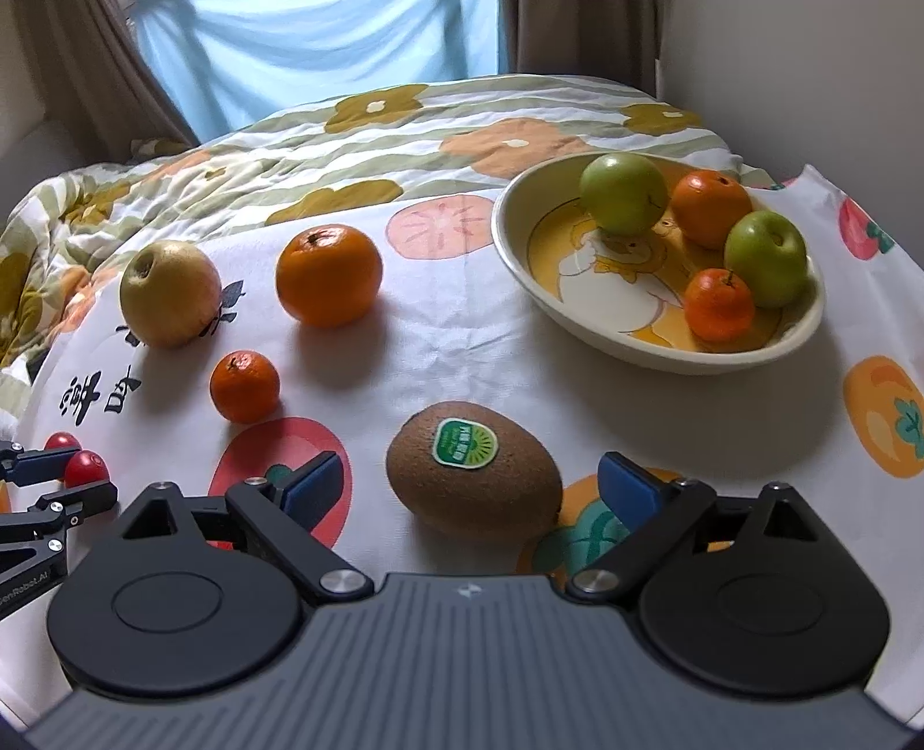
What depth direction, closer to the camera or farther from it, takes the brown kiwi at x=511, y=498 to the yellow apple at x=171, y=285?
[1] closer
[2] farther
2

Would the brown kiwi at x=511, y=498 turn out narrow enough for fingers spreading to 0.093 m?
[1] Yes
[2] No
1

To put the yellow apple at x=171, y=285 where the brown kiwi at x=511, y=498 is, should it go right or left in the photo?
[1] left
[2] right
2

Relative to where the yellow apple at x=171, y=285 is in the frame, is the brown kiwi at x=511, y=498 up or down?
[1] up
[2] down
2

